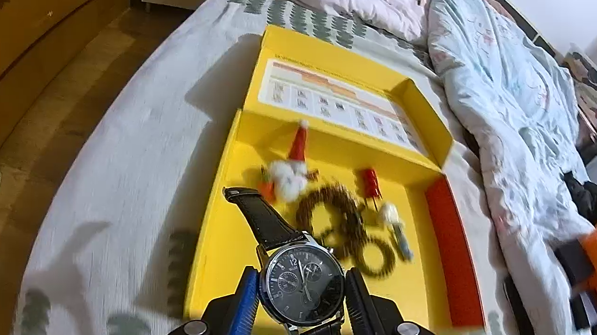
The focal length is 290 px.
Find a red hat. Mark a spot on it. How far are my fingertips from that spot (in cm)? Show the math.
Where the fingertips would meet: at (296, 277), depth ≈ 13.1 cm
Red hat: at (299, 144), depth ≈ 36.4 cm
Forward = object depth - fingertip depth = 36.4 - 13.1 = 23.3 cm
Right of the fingertips ≈ 0.3 cm
Down from the fingertips ≈ -10.7 cm
Total distance = √(forward² + right² + down²) = √(23.3² + 0.3² + (-10.7)²) = 25.6 cm
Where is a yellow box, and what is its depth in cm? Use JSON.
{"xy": [433, 289], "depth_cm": 34.9}
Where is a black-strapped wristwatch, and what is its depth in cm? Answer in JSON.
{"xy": [301, 280], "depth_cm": 11.7}
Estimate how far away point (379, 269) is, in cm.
34.1
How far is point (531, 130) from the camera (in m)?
0.752
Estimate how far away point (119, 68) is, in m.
0.933
